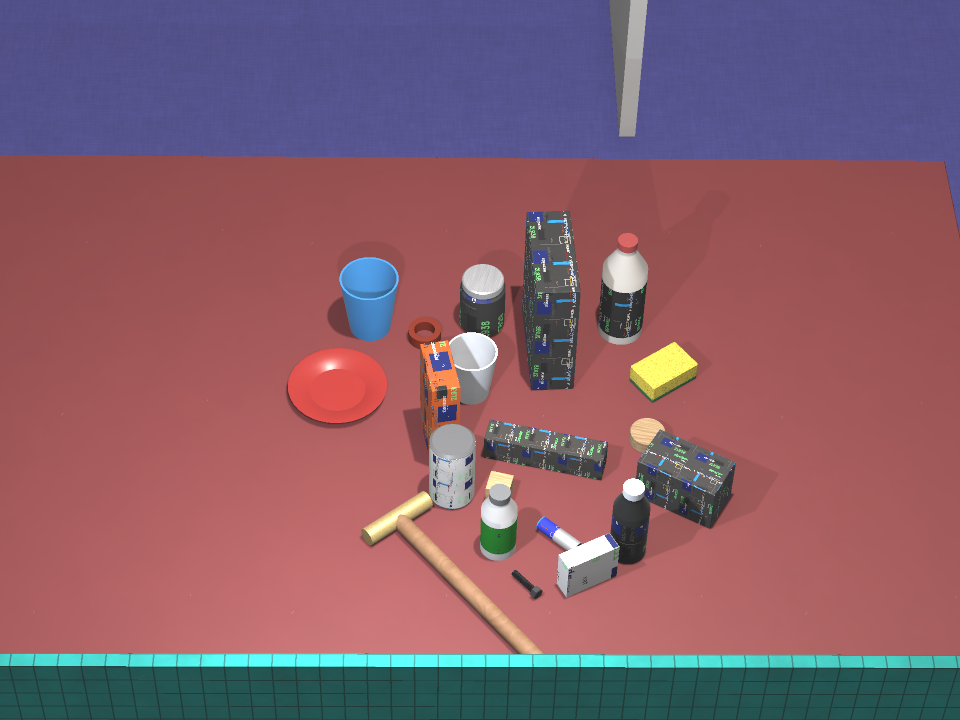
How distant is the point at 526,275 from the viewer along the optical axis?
11.597 feet

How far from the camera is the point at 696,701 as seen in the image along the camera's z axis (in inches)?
120.50

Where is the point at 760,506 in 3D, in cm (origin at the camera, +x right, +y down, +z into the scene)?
(40.9, 21.3, 339.8)

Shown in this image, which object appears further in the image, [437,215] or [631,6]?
[631,6]

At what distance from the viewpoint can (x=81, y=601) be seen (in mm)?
3265

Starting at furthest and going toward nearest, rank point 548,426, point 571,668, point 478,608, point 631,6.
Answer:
1. point 631,6
2. point 548,426
3. point 478,608
4. point 571,668

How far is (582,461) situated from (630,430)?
10.5 centimetres

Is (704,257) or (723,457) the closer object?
(723,457)

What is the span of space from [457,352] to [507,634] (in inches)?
19.28

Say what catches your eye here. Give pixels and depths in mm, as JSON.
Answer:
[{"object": "cup", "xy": [474, 365], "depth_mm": 3531}]

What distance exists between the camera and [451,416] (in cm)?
335.6

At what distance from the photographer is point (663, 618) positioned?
3264 mm

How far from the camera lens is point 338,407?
11.494 feet

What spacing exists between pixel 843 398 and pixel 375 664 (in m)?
0.936

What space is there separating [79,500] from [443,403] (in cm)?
55.0

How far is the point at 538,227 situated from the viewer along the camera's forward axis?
346.4 cm

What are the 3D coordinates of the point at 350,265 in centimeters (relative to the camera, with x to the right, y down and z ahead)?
(-19.8, -14.4, 356.0)

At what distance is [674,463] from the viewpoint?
3.347m
